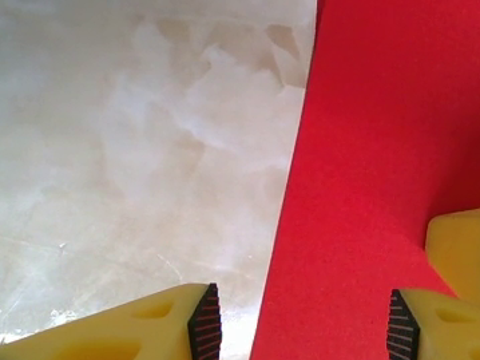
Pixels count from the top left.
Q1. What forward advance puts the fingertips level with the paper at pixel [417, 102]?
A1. The paper at pixel [417, 102]: 10.6 centimeters.

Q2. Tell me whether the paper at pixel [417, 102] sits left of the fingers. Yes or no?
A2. No.

